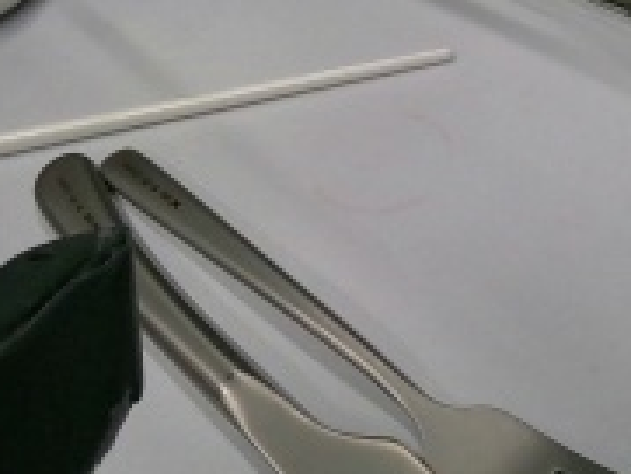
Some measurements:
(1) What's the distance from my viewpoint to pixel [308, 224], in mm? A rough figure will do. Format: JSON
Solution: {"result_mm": 199}
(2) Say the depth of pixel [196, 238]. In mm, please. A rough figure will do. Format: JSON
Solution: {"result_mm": 203}
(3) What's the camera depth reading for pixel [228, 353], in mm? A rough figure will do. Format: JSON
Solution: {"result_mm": 177}
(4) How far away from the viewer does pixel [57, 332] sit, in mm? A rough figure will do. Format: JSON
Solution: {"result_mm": 71}
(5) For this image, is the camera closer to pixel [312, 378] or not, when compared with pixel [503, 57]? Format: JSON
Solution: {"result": true}
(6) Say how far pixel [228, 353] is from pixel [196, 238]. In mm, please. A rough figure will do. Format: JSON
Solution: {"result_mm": 39}
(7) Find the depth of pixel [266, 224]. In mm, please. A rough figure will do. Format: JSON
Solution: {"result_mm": 203}
